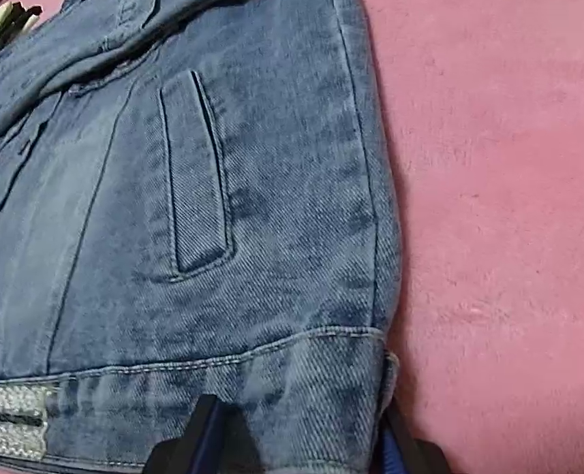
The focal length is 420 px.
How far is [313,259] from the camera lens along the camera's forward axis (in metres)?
0.133

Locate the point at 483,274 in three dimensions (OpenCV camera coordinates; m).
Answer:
(0.057, 0.010, 0.115)

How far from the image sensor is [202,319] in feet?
0.452

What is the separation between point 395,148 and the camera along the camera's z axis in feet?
0.488

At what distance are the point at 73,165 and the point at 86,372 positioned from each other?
0.475 feet

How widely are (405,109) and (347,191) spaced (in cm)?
4.6

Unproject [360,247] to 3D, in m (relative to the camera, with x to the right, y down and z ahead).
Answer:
(0.021, 0.003, 0.127)

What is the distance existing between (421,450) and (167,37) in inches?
12.19

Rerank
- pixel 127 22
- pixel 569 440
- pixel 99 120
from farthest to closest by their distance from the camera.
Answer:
pixel 127 22 → pixel 99 120 → pixel 569 440

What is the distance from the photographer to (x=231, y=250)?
0.149m

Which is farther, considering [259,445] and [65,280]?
[65,280]

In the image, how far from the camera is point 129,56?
302 millimetres

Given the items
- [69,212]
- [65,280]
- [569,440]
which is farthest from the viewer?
[69,212]

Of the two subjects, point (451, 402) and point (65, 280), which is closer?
point (451, 402)

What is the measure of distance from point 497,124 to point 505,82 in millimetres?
26

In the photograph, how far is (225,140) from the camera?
182 millimetres

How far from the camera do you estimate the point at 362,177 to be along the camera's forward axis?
0.468ft

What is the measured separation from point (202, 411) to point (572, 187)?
13.5 cm

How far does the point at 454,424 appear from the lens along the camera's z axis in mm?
98

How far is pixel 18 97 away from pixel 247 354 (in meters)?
0.406

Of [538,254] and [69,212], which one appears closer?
[538,254]

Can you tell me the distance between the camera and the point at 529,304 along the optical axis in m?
0.106

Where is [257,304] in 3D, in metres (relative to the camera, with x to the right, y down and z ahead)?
(-0.011, 0.022, 0.132)
